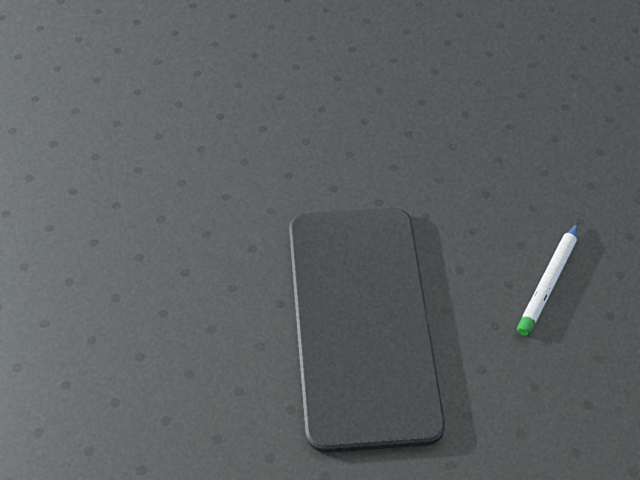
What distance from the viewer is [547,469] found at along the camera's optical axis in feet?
1.849

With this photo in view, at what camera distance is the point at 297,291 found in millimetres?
617

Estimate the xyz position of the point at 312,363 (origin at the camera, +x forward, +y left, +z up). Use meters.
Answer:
(0.590, 0.004, -0.070)

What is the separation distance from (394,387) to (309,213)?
5.11 inches

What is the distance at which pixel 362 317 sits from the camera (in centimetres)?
60.7

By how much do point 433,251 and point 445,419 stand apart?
11.3 cm

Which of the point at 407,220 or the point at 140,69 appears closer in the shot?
the point at 407,220

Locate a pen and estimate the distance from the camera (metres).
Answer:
(547, 282), 0.623 metres

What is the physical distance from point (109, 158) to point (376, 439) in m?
0.263

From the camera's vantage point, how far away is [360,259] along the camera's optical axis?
2.070 ft

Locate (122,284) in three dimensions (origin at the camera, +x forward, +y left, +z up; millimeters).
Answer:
(628, 119, -27)

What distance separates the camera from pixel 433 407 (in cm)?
57.5

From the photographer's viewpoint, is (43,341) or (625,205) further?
(625,205)

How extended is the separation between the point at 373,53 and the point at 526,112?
117 millimetres

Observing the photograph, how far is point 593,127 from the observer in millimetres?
706

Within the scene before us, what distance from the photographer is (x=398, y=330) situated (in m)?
0.603

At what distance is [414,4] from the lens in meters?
0.774

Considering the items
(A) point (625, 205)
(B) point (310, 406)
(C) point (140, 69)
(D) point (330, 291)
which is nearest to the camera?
(B) point (310, 406)
